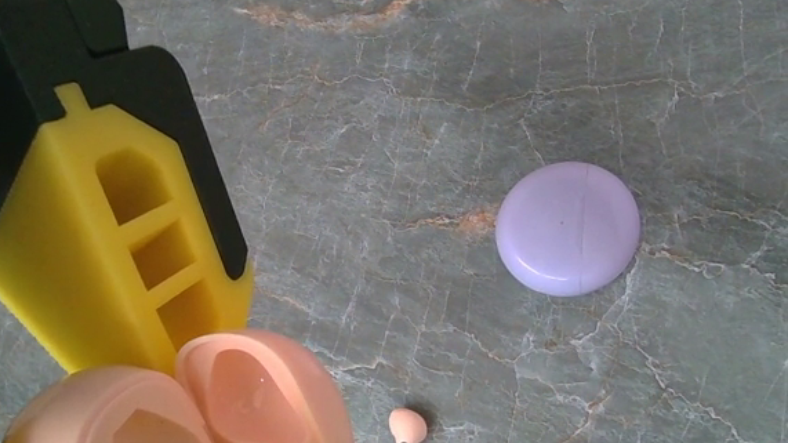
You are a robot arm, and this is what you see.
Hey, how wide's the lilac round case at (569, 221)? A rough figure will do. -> roughly 5 cm
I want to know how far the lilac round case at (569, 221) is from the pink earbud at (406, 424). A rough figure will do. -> They're about 10 cm apart.
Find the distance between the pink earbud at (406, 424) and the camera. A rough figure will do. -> The camera is 22 cm from the pink earbud at (406, 424).
